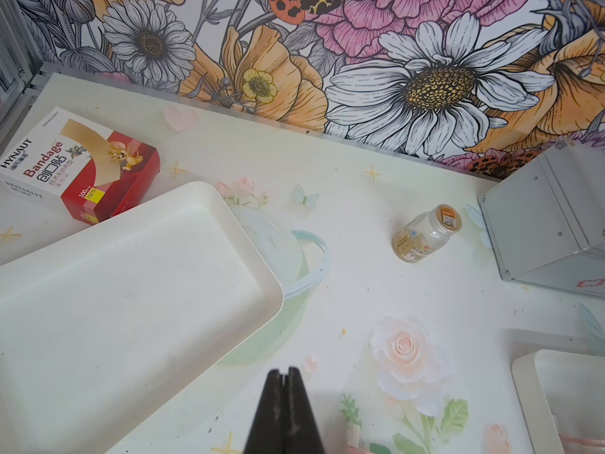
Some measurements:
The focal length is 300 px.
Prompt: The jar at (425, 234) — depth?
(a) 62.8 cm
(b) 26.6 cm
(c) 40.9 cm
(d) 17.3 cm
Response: (c)

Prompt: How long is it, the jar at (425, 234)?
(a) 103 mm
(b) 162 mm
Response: (a)

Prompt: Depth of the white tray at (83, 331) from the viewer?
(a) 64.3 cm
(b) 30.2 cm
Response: (b)

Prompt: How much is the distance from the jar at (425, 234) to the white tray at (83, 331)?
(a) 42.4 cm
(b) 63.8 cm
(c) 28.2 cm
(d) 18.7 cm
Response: (a)

